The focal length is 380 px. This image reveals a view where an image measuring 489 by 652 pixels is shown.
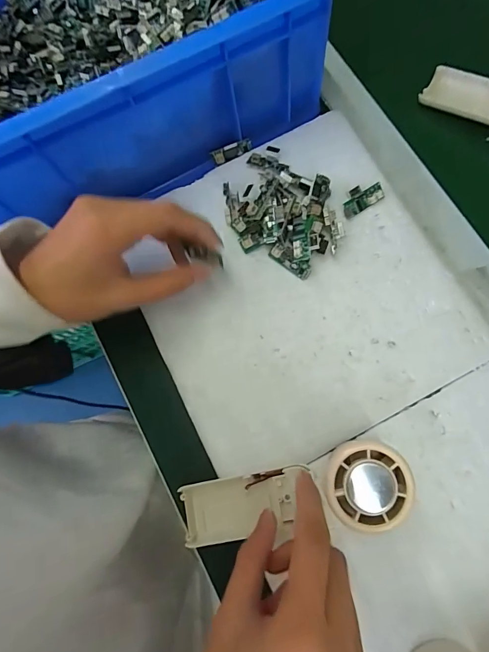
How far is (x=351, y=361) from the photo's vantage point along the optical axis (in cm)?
30.0

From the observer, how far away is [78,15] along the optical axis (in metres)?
0.401

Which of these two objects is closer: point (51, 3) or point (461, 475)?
point (461, 475)

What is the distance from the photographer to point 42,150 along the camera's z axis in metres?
0.289

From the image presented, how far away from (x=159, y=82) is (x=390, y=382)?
27.5 centimetres

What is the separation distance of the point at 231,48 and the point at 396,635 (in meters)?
0.423

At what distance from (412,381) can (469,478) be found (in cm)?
8.2

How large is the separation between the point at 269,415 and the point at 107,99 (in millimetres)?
248

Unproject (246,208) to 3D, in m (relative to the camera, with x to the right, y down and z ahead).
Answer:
(0.007, -0.094, 0.315)

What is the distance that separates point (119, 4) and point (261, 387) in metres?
0.374

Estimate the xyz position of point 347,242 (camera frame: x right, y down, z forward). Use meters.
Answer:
(0.096, -0.072, 0.325)

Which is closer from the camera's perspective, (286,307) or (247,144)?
(286,307)

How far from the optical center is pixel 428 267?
0.312 m

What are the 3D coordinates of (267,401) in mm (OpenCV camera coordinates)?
(24, 63, 302)

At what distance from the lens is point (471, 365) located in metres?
0.284

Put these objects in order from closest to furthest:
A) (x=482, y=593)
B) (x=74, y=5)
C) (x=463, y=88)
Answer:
(x=482, y=593)
(x=463, y=88)
(x=74, y=5)

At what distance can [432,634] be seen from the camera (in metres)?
0.238

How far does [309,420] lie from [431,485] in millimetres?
103

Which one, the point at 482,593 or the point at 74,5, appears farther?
the point at 74,5

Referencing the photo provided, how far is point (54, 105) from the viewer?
26.0 centimetres

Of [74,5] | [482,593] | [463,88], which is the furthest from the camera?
[74,5]

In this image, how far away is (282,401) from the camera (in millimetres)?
301

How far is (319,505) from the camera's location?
0.695ft
